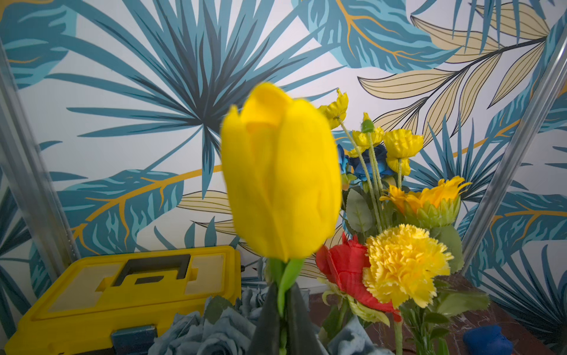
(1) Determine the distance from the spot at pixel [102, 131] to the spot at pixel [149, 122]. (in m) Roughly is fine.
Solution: They're about 0.08 meters apart.
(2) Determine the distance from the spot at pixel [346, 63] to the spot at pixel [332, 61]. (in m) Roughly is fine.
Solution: They're about 0.03 meters apart.
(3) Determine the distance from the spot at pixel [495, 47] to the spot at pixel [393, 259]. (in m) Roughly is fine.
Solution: They're about 0.67 meters apart.
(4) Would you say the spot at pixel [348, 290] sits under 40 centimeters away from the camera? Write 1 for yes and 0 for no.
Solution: 1
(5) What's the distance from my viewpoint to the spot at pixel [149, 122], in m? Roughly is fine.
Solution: It's about 0.39 meters away.
